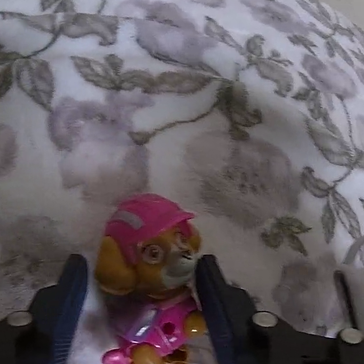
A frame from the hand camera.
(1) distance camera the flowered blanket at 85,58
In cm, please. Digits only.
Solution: 16.0
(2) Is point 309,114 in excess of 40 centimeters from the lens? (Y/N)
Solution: N
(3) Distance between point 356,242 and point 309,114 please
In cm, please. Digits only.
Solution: 9.7
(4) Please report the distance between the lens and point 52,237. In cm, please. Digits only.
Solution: 12.3
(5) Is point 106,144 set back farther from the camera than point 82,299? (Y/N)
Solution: Y
